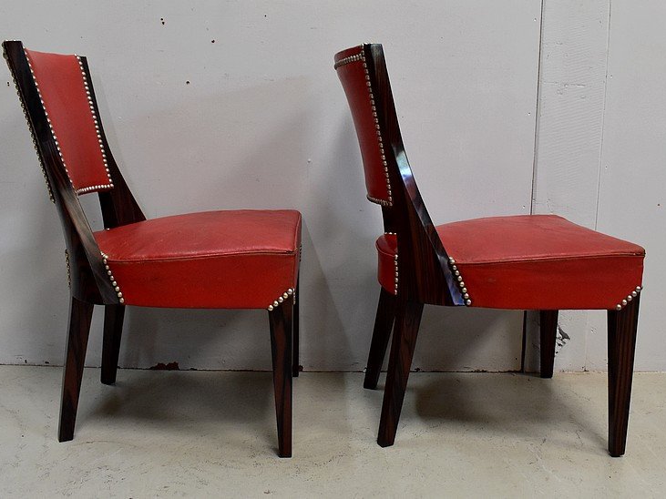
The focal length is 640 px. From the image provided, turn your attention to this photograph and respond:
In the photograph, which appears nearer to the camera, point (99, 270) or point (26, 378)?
point (99, 270)

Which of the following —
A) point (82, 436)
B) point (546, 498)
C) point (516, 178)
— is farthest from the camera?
point (516, 178)

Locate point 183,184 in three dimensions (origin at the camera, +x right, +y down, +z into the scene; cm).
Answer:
(-42, -18, 179)

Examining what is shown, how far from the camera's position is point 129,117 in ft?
5.77

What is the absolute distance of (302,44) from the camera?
1.72 m

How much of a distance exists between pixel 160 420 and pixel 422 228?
808 mm

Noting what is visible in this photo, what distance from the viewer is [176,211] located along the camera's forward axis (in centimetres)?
180

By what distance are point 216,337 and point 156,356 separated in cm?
19

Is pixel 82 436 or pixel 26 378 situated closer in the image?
pixel 82 436

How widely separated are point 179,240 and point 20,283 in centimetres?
82

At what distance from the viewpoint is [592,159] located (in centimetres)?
176

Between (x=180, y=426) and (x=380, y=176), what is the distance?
2.52ft

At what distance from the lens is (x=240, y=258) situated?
1275 millimetres

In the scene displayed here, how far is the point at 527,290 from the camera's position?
50.6 inches

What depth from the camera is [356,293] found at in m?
1.85

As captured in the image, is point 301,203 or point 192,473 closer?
point 192,473

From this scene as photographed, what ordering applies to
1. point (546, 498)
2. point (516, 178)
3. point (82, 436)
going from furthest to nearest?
point (516, 178), point (82, 436), point (546, 498)

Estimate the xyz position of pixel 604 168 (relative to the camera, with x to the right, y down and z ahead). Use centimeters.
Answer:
(76, -22, 177)

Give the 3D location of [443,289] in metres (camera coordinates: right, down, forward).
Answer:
(0.23, 0.08, 1.30)

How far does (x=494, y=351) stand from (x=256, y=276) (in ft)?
2.93

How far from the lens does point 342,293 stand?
185 cm

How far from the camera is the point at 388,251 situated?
1.41m

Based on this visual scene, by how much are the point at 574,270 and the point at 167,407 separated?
3.41ft
